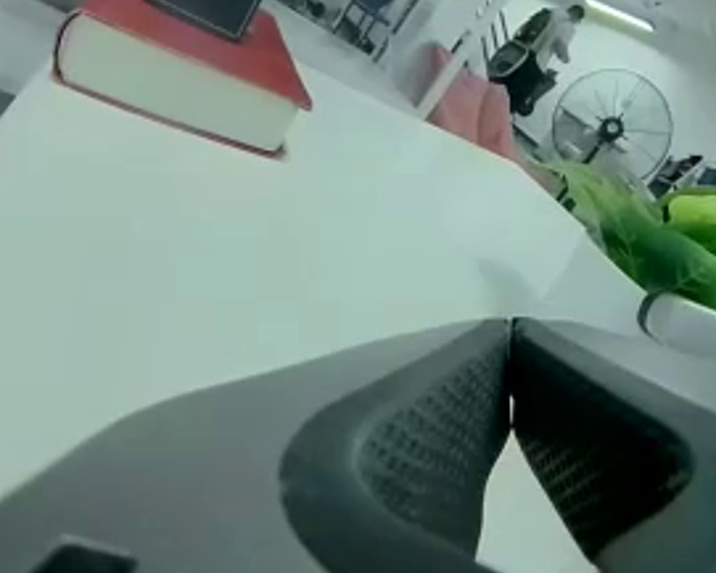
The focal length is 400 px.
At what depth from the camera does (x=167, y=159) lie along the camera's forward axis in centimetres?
24.7

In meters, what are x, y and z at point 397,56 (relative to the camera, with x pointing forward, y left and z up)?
(1.710, -0.131, 1.067)

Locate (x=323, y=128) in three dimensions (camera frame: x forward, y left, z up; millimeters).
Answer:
(422, 44, 164)

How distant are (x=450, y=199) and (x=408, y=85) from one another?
1546mm

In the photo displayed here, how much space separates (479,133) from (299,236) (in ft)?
6.76

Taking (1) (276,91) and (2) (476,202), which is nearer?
(1) (276,91)

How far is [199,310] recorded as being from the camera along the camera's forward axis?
0.19m

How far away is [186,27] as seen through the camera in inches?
11.13

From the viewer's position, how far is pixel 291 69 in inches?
13.23

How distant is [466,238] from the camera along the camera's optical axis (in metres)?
0.40

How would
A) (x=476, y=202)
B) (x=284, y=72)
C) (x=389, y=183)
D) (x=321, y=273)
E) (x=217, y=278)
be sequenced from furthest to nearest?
1. (x=476, y=202)
2. (x=389, y=183)
3. (x=284, y=72)
4. (x=321, y=273)
5. (x=217, y=278)

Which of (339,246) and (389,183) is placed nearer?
(339,246)

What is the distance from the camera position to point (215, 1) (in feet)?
0.95

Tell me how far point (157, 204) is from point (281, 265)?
0.07 m

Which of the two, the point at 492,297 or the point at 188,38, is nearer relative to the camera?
the point at 188,38

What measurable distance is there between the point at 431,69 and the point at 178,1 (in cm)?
168.9

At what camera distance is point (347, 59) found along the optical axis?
158.5cm

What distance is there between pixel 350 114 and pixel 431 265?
28.1 centimetres

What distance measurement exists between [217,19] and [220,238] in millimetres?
210

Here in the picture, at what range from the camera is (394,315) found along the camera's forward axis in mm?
258

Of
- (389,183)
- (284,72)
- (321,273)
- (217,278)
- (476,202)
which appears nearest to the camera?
(217,278)

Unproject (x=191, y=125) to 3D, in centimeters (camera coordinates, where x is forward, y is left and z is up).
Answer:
(28.3, 12.5, 10.4)

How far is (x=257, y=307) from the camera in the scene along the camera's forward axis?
8.28 inches
